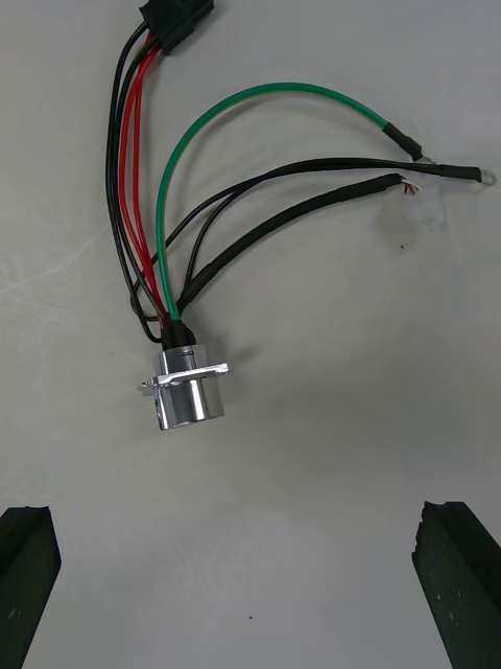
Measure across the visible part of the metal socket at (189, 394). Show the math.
Physical size ~ 2.9 cm
Endpoints: (179, 348), (196, 422)
Size in pixels = sqrt((196 - 179)**2 + (422 - 348)**2) = 76 px
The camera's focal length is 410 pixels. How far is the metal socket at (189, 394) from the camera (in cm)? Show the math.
Depth = focal length * physical size / size in pixels = 410 * 2.9 / 76 = 15.6 cm
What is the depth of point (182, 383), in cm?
15.5
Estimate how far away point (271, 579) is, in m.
0.202
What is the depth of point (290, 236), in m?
0.168
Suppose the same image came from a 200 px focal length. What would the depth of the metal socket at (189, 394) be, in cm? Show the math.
Depth = focal length * physical size / size in pixels = 200 * 2.9 / 76 = 7.6 cm
